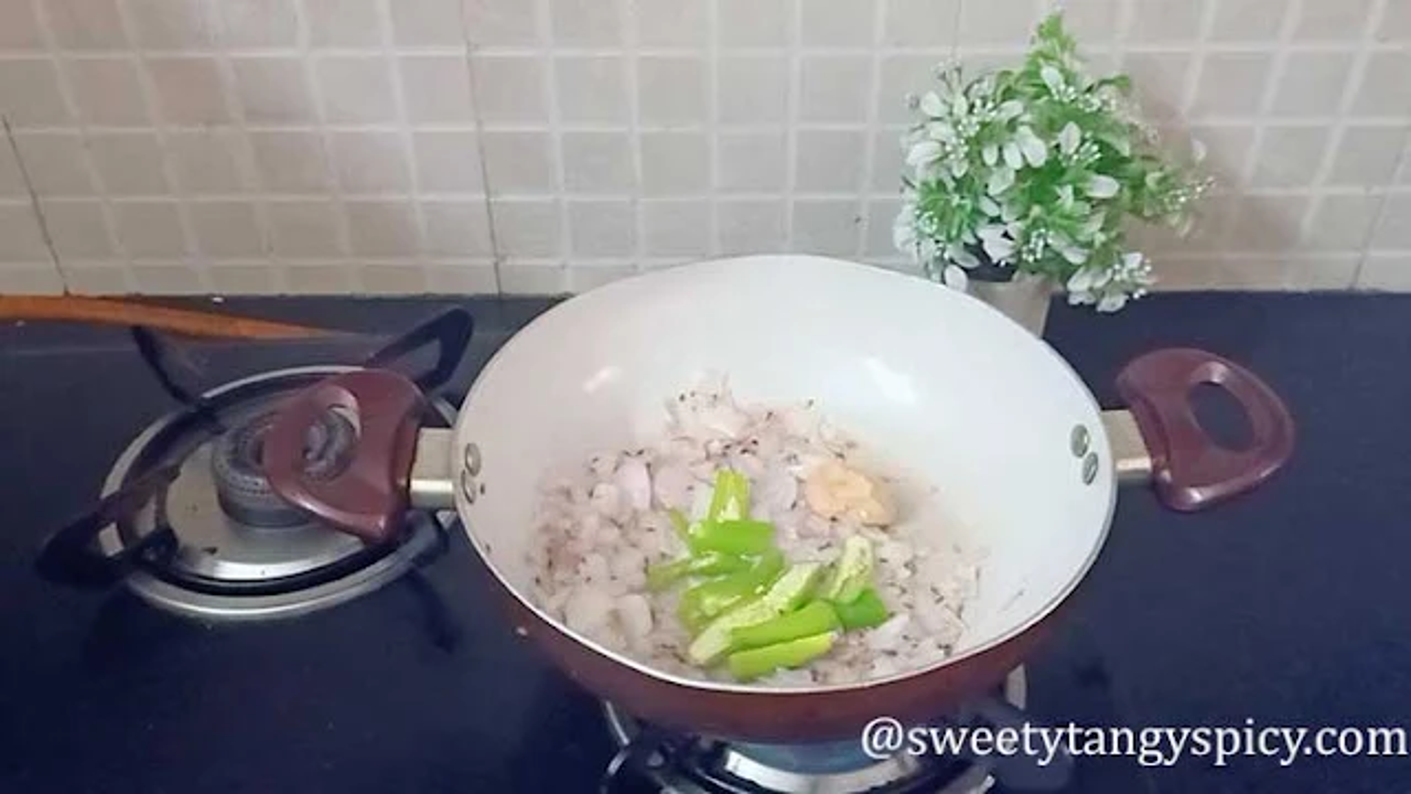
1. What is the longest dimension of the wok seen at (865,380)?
414 mm
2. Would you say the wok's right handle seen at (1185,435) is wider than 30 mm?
yes
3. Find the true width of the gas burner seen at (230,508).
181 mm
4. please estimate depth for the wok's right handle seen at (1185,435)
860 mm
